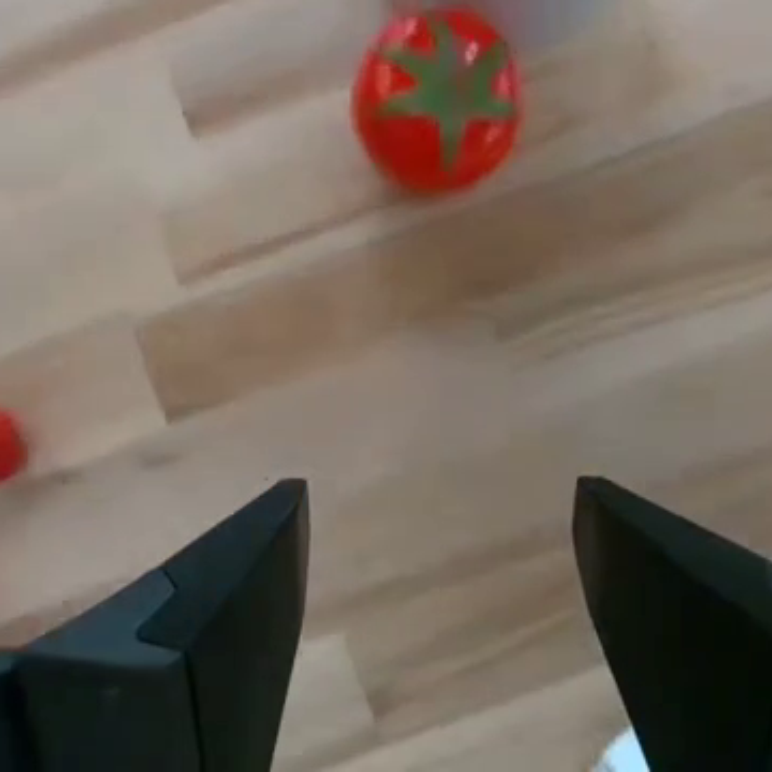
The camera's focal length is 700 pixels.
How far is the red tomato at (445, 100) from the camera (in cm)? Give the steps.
True span ≈ 4.8 cm
Edge pixels: (355, 115), (518, 88)
Span in the image = √((518 − 355)² + (115 − 88)²) = 165 px
Depth = focal length × true span ÷ span in the image = 700 × 4.8 ÷ 165 = 20.4 cm
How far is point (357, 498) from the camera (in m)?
0.24
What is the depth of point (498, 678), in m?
0.24
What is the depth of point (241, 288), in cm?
24.7
